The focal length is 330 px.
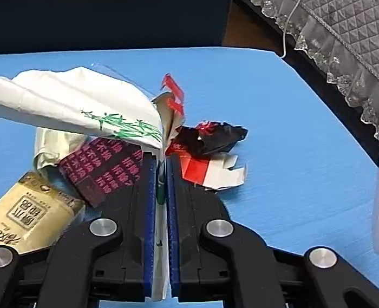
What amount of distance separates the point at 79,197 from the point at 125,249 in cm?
19.0

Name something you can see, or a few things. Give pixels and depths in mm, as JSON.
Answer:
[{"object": "white paper bag", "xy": [75, 105], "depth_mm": 119}]

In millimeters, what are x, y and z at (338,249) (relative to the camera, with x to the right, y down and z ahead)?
(129, 89, 265)

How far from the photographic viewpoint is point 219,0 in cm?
43.1

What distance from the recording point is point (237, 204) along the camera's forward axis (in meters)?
0.29

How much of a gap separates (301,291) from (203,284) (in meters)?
0.02

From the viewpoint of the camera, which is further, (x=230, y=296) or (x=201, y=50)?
(x=201, y=50)

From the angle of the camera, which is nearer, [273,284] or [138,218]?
[273,284]

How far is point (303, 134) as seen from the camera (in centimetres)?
36.7

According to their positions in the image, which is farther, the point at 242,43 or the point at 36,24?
the point at 242,43

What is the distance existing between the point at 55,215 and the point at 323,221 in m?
0.22

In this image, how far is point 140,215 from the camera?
0.301ft

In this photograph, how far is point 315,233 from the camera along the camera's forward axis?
275 mm

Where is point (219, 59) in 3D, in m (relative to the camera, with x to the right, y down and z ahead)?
(0.042, -0.130, 0.452)

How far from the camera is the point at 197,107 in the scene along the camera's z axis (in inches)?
14.52

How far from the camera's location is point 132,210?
0.308ft

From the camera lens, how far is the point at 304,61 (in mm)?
1111

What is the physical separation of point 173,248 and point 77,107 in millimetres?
66
